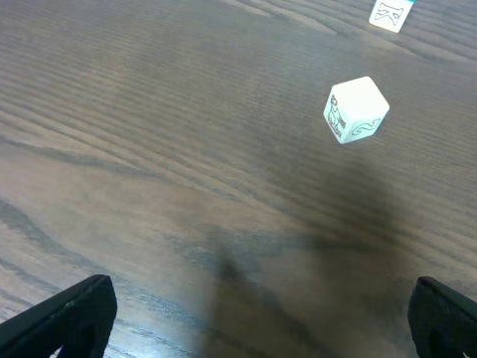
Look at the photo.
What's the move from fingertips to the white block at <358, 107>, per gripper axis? Head 0.064 m to the right, 0.022 m up and 0.136 m forward.
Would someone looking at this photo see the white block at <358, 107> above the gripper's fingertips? Yes.
